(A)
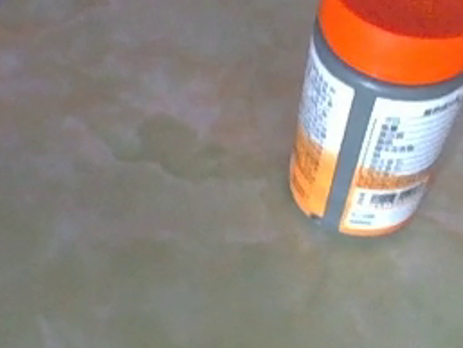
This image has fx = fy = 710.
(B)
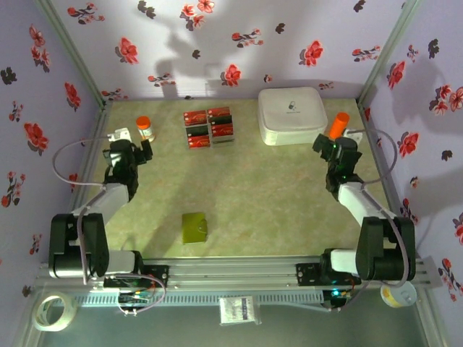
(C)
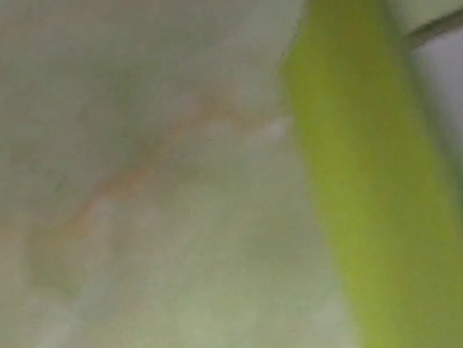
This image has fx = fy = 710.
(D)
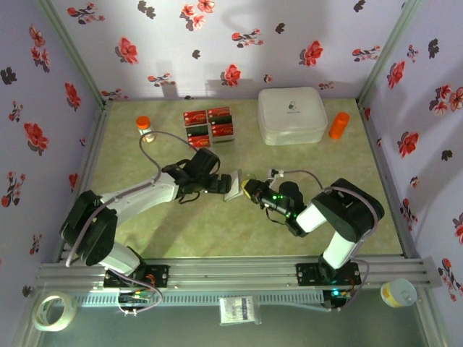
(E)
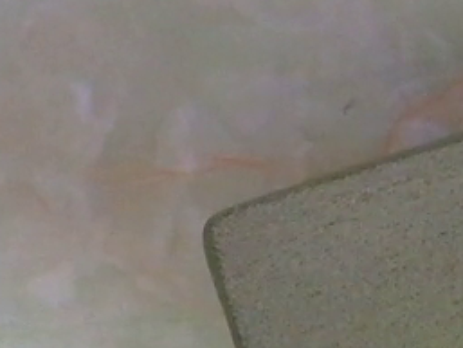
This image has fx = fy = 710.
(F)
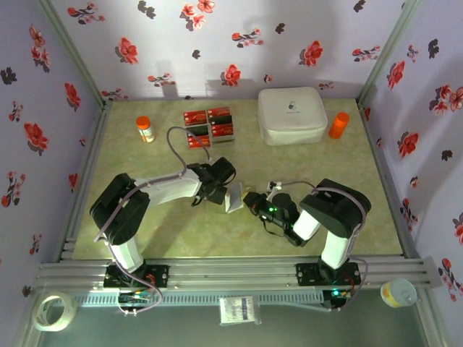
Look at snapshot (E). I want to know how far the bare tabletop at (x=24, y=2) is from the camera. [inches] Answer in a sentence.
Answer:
I'd estimate 5.1 inches.
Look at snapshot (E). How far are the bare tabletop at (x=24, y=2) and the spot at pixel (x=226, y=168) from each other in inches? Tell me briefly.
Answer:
Around 1.9 inches.
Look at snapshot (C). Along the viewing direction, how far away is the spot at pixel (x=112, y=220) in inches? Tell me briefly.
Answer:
Close to 7.0 inches.
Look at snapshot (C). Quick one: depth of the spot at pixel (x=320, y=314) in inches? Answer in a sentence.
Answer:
I'd estimate 7.5 inches.
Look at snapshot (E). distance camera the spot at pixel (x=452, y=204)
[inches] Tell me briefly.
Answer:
About 4.6 inches from the camera.
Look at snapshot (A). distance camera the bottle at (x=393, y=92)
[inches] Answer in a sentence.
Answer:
I'd say 8.2 inches.
